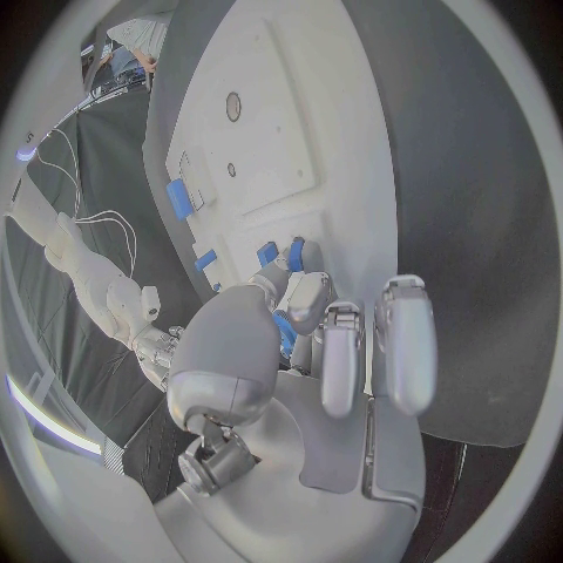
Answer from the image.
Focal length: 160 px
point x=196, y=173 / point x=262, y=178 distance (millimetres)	116
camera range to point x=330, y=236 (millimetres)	122
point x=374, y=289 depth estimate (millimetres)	119
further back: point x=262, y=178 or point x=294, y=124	point x=262, y=178
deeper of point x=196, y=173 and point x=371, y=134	point x=196, y=173
